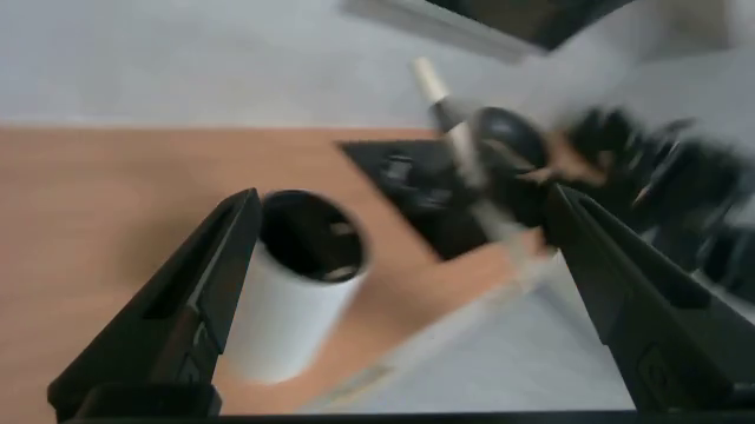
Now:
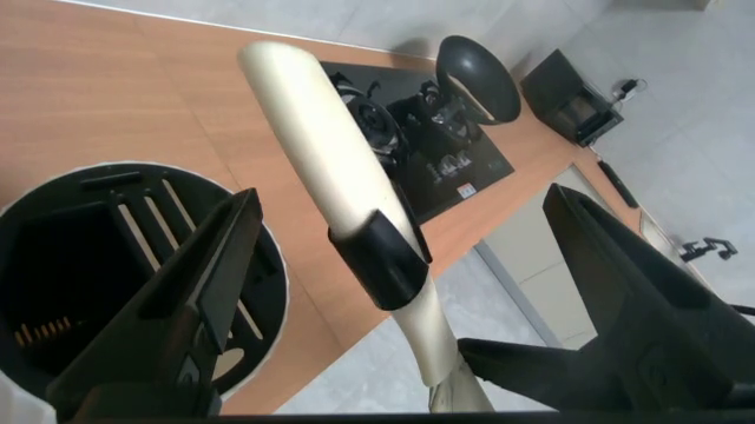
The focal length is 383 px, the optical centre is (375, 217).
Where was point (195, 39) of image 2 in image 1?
[298, 136]
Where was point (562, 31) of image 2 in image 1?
[595, 87]
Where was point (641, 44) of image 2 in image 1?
[678, 86]
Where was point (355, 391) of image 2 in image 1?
out of view
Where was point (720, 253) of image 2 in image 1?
out of view
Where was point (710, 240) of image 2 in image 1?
out of view
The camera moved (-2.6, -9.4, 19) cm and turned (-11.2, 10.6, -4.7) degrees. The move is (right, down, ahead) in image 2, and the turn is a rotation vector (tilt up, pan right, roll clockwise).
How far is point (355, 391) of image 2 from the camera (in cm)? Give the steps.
In image 1: out of view, so can't triangulate
Depth by eye ≈ 137.3 cm
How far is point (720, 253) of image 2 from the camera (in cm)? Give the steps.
In image 1: out of view, so can't triangulate
Depth by eye ≈ 164.7 cm
